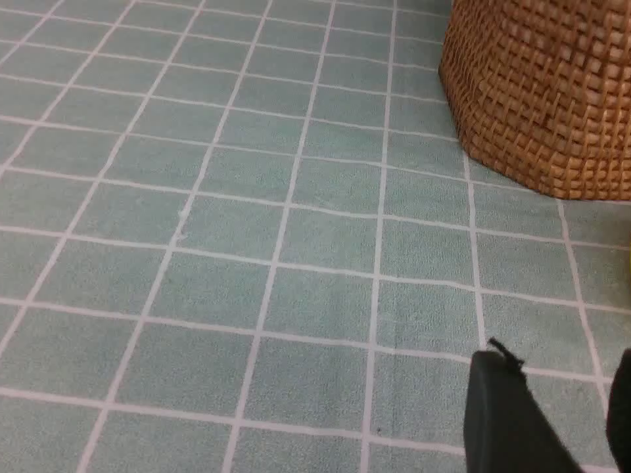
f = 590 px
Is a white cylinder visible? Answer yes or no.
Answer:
No.
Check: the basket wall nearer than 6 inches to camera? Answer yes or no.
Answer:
No.
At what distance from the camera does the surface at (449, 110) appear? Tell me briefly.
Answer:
Roughly 14.8 inches from the viewpoint.
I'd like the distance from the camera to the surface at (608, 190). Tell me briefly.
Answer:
Approximately 12.6 inches.
